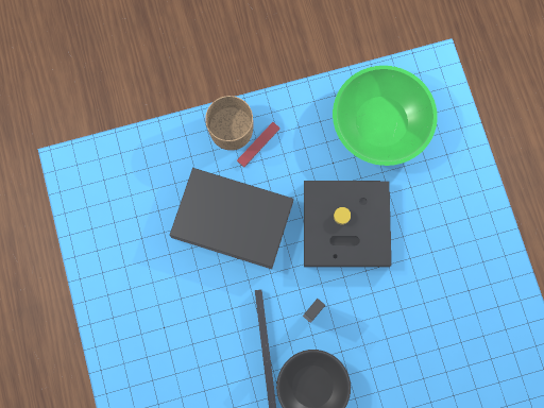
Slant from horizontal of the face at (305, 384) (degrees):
0
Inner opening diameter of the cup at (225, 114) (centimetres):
5.3
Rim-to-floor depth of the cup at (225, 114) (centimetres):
3.7
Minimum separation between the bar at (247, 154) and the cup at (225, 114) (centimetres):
0.5
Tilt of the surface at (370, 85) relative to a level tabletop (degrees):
40
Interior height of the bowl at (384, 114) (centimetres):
2.6
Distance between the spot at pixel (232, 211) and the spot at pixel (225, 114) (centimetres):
12.6
